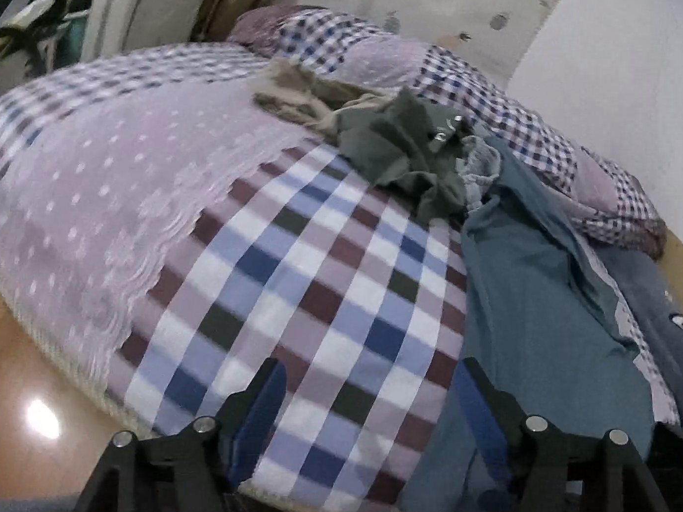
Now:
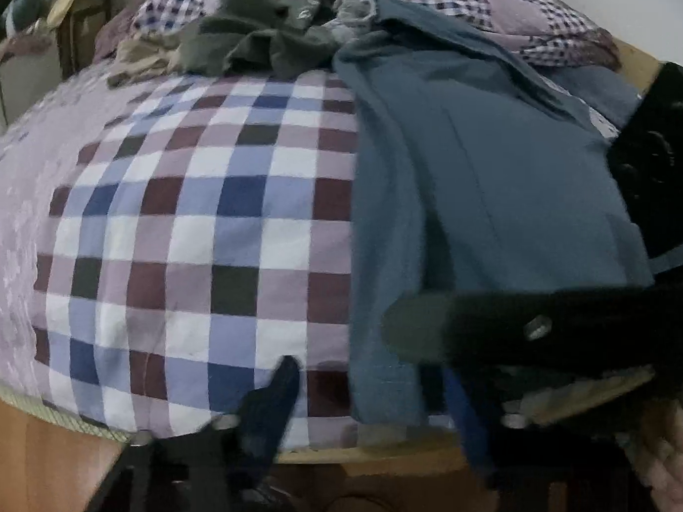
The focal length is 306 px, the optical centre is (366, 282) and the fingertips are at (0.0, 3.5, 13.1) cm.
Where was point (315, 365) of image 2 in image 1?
[386, 470]
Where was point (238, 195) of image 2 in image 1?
[382, 338]
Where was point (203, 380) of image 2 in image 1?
[303, 454]
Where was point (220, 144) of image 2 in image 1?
[376, 280]
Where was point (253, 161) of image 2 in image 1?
[398, 312]
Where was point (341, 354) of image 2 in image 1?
[408, 470]
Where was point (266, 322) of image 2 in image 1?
[367, 431]
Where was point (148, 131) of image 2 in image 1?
[311, 217]
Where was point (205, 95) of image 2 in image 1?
[361, 205]
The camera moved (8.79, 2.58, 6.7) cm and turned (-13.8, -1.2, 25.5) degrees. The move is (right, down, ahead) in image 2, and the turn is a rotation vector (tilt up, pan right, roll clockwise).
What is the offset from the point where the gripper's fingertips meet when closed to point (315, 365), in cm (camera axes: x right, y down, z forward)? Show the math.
In image 1: (386, 470)
Lens distortion: too large to triangulate
Depth by eye ≈ 14.1 cm
Right of the camera ≈ -2.4 cm
Down from the camera ≈ 4.0 cm
From the fingertips = (right, down, depth) − fingertips = (-2.4, 4.0, 14.1) − (0.0, 3.5, 13.1) = (-2.4, 0.5, 1.0) cm
Between the fingers? maybe
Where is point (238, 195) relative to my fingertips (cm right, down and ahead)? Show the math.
In image 1: (382, 338)
Lens distortion: too large to triangulate
Depth by eye ≈ 14.9 cm
Right of the camera ≈ -6.9 cm
Down from the camera ≈ -4.7 cm
From the fingertips = (right, down, depth) − fingertips = (-6.9, -4.7, 14.9) − (0.0, 3.5, 13.1) = (-6.9, -8.2, 1.8) cm
Between the fingers? no
